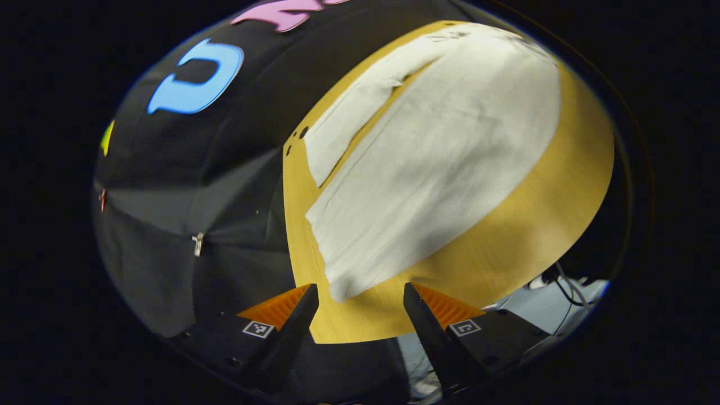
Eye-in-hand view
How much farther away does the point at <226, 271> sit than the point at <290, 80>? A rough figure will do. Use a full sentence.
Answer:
The range offset of the point at <226, 271> beyond the point at <290, 80> is 8 cm.
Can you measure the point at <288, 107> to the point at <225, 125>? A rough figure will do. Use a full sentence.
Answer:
Going straight from the point at <288, 107> to the point at <225, 125> covers 23 cm.
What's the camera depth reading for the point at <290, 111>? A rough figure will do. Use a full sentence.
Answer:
The distance from the camera to the point at <290, 111> is 52 cm.
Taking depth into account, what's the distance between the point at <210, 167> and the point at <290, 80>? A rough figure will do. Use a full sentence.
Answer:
The actual distance between the point at <210, 167> and the point at <290, 80> is close to 44 cm.
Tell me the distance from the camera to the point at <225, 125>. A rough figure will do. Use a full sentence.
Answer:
The point at <225, 125> appears at a camera distance of 40 cm.
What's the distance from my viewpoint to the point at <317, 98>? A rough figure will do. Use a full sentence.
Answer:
Looking through the camera, the point at <317, 98> is about 52 cm away.
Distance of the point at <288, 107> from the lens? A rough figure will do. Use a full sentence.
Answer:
Relative to the camera, the point at <288, 107> sits at a depth of 50 cm.
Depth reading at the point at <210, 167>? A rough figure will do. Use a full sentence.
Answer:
The point at <210, 167> appears at a camera distance of 48 cm.
